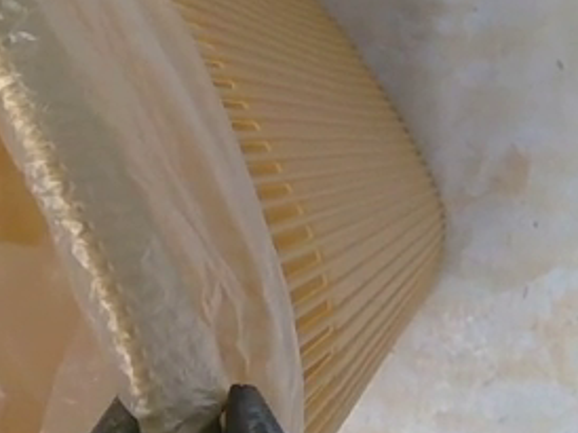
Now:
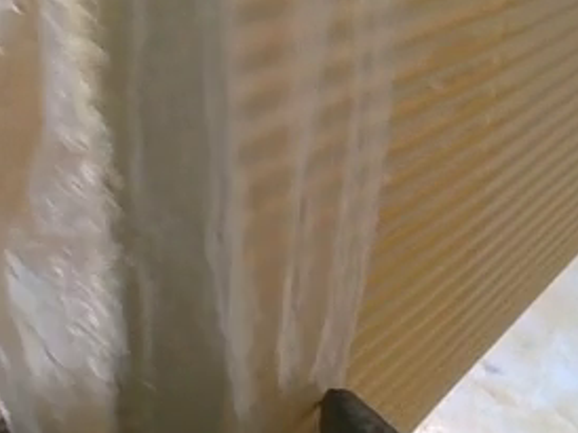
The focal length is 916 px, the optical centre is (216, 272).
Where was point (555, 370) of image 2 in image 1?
out of view
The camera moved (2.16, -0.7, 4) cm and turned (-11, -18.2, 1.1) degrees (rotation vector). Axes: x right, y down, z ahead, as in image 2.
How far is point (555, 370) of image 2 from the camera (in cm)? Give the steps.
Same point in image 1: out of view, so can't triangulate
Depth ≈ 40.3 cm
